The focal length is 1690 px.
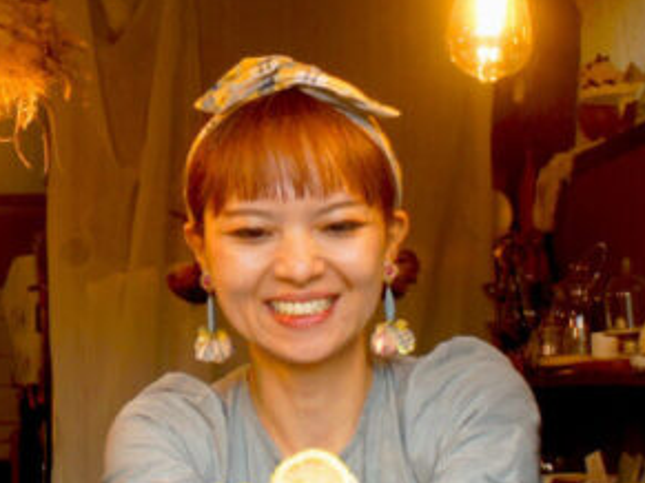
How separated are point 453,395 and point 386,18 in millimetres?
2590

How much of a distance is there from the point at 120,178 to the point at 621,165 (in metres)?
1.55

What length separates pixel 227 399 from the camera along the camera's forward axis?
2.96 m

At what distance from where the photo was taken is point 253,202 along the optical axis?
9.24 ft

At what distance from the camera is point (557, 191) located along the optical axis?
581cm

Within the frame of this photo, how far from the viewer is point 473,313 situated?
5329mm

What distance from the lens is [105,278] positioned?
5182 millimetres

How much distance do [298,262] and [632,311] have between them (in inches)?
91.2

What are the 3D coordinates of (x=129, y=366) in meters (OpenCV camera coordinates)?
(-0.59, 0.38, 5.15)

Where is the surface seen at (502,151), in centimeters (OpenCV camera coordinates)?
(69, -35, 654)

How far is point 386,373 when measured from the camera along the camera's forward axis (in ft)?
9.76

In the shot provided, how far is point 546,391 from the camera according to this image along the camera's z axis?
18.3 feet

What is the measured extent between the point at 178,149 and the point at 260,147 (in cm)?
239

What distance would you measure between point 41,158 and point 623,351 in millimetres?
5066

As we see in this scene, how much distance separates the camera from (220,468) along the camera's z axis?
111 inches

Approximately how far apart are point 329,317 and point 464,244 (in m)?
2.45

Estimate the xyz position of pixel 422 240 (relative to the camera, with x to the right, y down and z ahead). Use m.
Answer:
(0.31, 0.00, 5.22)

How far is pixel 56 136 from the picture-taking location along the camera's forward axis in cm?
534
